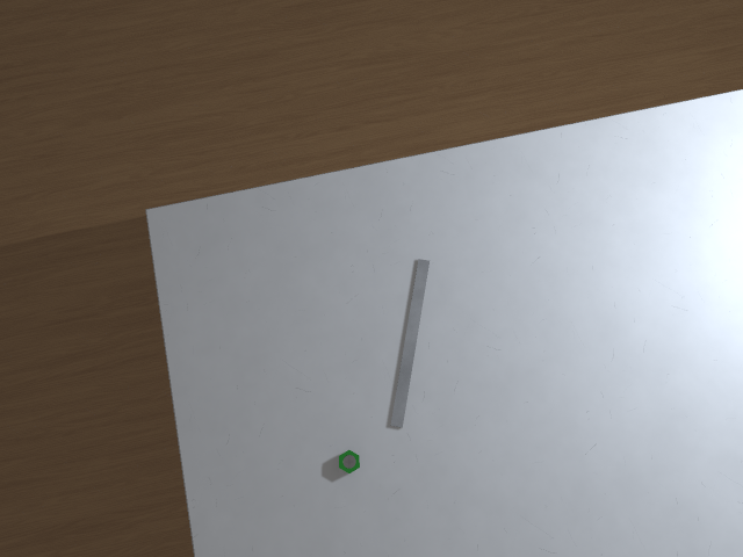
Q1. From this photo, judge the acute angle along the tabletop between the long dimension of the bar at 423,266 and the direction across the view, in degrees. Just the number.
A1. 80

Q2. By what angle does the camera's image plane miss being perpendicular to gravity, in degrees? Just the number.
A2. 15

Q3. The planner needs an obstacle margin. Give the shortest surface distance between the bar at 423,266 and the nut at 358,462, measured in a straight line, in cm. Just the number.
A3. 5.5

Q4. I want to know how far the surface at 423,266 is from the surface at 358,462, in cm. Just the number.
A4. 27.6

